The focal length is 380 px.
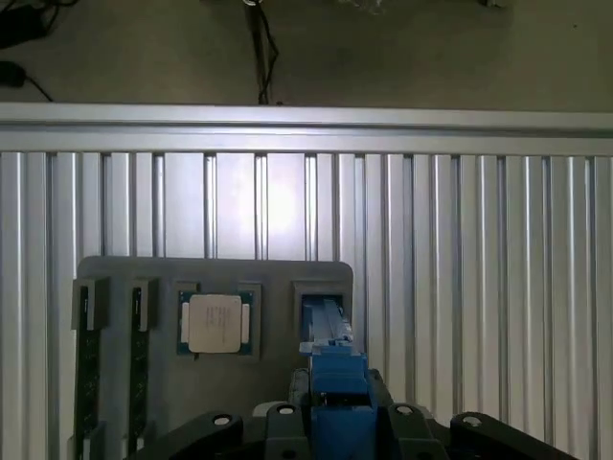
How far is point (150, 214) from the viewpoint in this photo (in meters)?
0.294

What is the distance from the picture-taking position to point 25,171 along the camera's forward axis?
11.30 inches

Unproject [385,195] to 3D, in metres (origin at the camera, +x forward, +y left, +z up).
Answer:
(0.311, -0.066, 0.033)

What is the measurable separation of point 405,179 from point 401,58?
1.029m

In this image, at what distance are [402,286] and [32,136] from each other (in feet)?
1.027

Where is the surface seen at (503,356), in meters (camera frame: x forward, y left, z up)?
(0.318, -0.168, -0.104)

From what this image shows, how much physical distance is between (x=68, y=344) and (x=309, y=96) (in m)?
1.022

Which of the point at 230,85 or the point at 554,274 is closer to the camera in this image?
the point at 554,274

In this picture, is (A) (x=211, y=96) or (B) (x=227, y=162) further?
(A) (x=211, y=96)

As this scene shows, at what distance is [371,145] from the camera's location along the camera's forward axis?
0.308 m

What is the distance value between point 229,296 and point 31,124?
20.1cm

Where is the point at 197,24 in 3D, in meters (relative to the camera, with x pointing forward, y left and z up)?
(1.126, 0.325, 0.633)

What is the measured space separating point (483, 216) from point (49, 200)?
351 millimetres

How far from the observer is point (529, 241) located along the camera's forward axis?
0.320 m

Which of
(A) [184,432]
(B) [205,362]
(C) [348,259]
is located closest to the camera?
(A) [184,432]

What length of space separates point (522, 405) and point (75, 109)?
43.5 centimetres

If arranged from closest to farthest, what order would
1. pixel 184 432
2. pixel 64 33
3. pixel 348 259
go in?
pixel 184 432 → pixel 348 259 → pixel 64 33

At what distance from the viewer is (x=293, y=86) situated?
3.770 ft

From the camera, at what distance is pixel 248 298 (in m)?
0.279

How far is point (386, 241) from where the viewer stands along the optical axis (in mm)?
310

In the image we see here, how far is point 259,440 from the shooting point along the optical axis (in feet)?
0.298

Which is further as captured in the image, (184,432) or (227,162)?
(227,162)

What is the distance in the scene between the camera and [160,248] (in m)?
0.295
